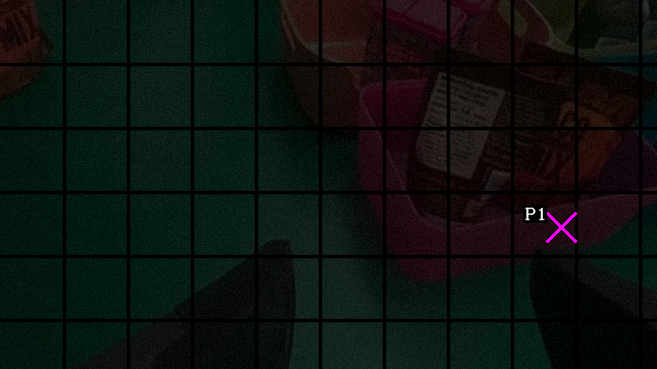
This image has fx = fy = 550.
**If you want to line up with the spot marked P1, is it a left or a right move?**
right

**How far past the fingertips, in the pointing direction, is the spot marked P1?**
0.209 m

